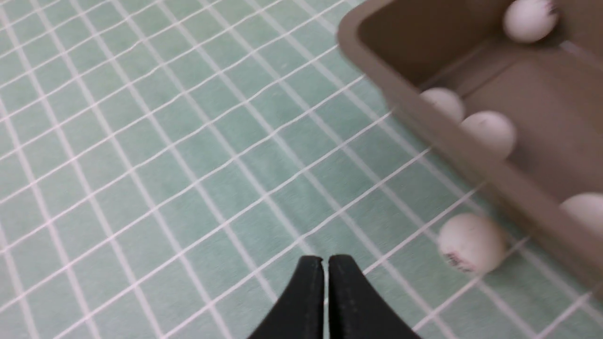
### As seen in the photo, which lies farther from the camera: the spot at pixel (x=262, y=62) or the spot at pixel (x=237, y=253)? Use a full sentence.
Of the spot at pixel (x=262, y=62) and the spot at pixel (x=237, y=253), the camera is farther from the spot at pixel (x=262, y=62).

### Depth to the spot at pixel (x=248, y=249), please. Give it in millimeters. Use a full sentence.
The range from the camera to the spot at pixel (x=248, y=249) is 321mm.

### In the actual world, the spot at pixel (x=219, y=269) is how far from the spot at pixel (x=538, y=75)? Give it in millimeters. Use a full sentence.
Between the spot at pixel (x=219, y=269) and the spot at pixel (x=538, y=75), the distance is 305mm.

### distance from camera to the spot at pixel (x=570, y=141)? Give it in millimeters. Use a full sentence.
In camera coordinates, the spot at pixel (x=570, y=141) has a depth of 326mm.

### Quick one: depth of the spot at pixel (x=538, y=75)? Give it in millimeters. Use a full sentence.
The range from the camera to the spot at pixel (x=538, y=75) is 362mm.

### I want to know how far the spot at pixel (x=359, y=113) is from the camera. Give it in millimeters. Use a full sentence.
Relative to the camera, the spot at pixel (x=359, y=113) sits at a depth of 369mm.

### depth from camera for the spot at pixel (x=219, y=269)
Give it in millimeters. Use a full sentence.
Seen from the camera, the spot at pixel (x=219, y=269) lies at a depth of 316mm.

